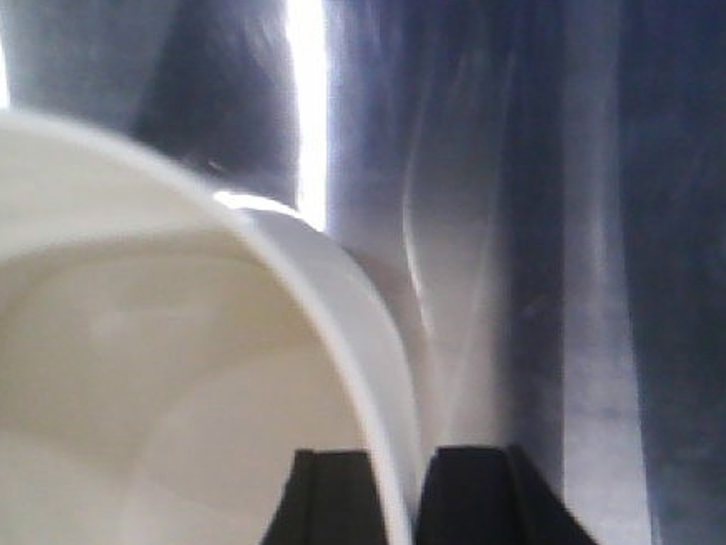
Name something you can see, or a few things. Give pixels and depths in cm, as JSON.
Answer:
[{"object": "bin", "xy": [90, 460], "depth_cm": 18.1}]

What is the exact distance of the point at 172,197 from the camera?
17.6 cm

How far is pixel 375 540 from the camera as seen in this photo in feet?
0.286

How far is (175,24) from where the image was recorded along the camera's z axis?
0.222 metres

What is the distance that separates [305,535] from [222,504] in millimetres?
97

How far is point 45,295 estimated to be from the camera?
0.559 feet

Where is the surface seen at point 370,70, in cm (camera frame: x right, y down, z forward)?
(0.2, -5.3, 21.9)

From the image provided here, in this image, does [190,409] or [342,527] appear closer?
[342,527]

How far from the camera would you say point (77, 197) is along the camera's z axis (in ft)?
0.462

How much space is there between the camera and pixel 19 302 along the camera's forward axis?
0.170 m

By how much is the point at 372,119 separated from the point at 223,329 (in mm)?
71

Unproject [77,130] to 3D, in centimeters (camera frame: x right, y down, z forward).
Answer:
(-7.1, -3.5, 21.3)

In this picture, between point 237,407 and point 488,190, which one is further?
point 488,190

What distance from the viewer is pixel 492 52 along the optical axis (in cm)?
21.7

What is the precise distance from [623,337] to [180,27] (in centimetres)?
14.2

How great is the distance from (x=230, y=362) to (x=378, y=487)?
89 millimetres

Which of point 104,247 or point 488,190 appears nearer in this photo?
point 104,247

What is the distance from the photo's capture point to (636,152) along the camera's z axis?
0.209m
